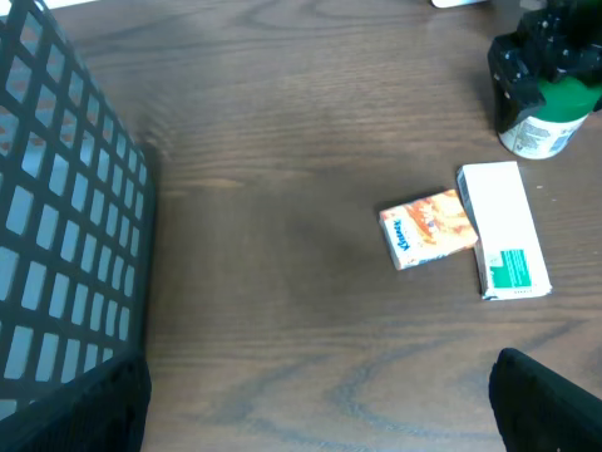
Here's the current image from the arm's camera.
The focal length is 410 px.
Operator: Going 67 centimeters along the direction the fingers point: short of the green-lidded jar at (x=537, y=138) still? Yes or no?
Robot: no
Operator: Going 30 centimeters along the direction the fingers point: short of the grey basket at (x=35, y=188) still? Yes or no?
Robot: no
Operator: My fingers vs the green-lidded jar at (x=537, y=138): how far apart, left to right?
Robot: 20.2 centimeters right
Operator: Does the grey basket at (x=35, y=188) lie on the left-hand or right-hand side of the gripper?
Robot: left
